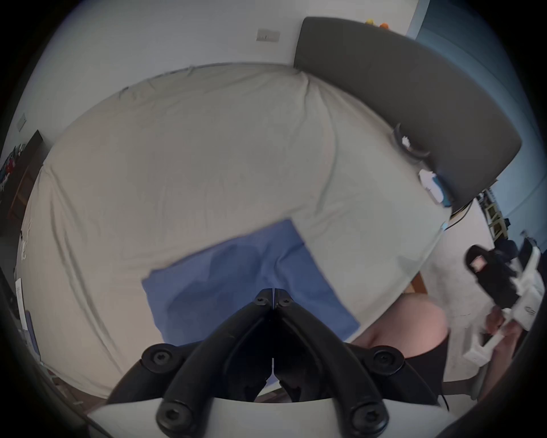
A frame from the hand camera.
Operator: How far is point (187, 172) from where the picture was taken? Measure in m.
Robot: 0.259 m
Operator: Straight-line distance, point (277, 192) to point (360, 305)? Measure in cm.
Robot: 22.8 cm
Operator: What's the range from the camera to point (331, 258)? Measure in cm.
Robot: 23.1 cm
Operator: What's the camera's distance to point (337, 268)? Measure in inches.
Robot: 8.9 in
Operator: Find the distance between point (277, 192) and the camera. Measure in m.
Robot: 0.269 m
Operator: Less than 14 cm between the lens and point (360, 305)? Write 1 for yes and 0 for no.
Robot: 0
